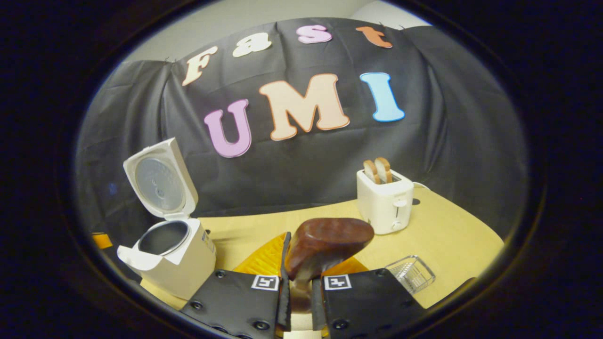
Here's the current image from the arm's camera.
**Question:** Let me know the depth of point x=204, y=87. In inches, please.
**Answer:** 22.6

**Question:** how far is it point x=204, y=87 to point x=276, y=97
In inches, please.
**Answer:** 18.1

**Question:** Need depth of the spoon bowl at x=330, y=242 from the camera. In inches, please.
**Answer:** 2.1

**Question:** Point x=276, y=97 — depth in inches?
**Answer:** 23.3

**Question:** Depth-wise, point x=381, y=194 or point x=330, y=68: which comes first?
**Answer:** point x=381, y=194

**Question:** Depth reading at point x=405, y=237 in inches?
**Answer:** 12.7

